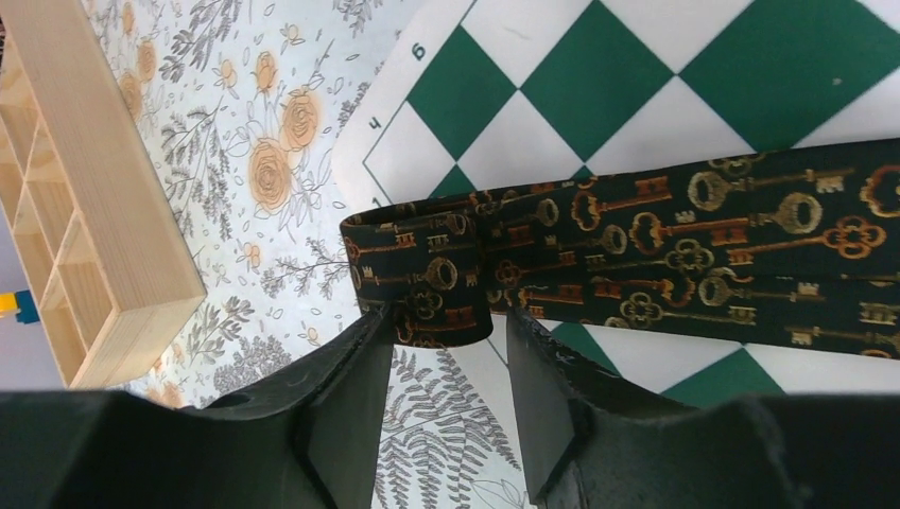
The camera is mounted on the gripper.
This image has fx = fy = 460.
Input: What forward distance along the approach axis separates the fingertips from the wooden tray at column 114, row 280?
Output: ~8.7 centimetres
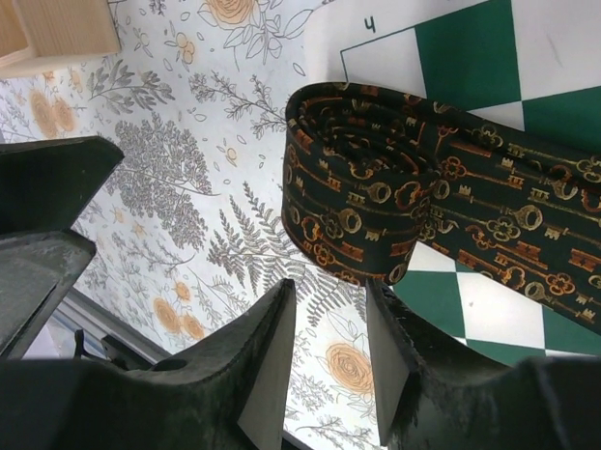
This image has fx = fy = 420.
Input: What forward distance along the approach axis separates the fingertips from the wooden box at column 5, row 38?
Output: ~21.1 centimetres
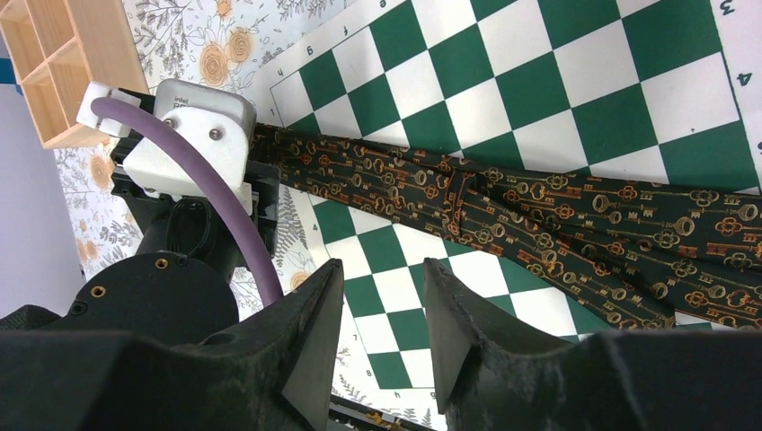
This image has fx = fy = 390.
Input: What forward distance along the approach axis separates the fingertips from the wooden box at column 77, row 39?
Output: ~29.9 centimetres
